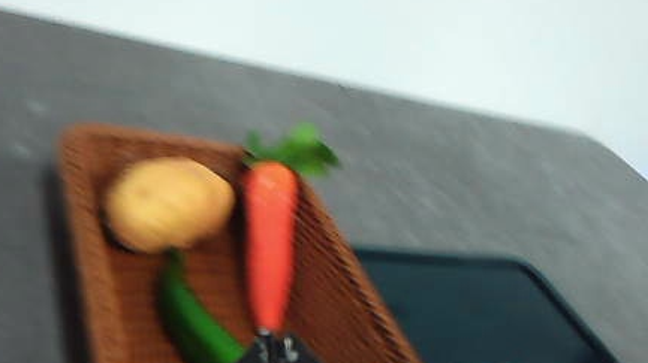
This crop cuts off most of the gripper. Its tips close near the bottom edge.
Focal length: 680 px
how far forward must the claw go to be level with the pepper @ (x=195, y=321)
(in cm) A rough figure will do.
24 cm
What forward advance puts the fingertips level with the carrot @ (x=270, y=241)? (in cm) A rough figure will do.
33 cm
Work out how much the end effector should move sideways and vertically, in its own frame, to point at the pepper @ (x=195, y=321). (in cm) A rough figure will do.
5 cm to the left, 13 cm down
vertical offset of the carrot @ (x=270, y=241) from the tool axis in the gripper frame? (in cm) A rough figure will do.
11 cm down
